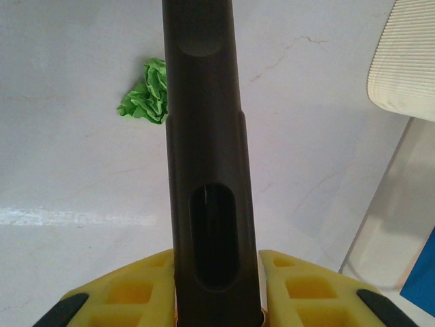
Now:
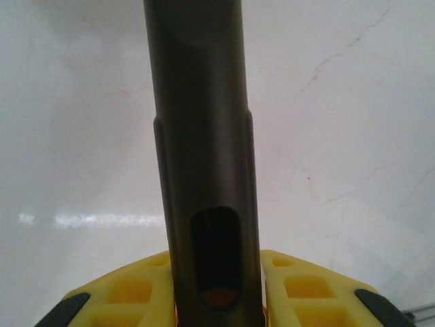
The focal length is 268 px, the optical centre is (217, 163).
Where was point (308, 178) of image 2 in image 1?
hidden
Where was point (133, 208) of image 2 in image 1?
[30, 210]
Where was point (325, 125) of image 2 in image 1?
hidden
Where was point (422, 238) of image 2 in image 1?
[306, 243]
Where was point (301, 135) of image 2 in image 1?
hidden
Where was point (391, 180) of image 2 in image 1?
[282, 195]
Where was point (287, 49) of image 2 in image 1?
hidden
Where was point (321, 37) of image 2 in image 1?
hidden
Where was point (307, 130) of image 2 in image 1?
hidden
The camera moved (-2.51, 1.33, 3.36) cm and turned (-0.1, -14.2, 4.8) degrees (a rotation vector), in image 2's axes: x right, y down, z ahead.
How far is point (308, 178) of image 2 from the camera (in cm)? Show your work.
Match in image 1: hidden, so can't triangulate
Depth ≈ 30.1 cm
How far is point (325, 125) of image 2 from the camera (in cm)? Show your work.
Match in image 1: hidden, so can't triangulate
Depth ≈ 28.7 cm
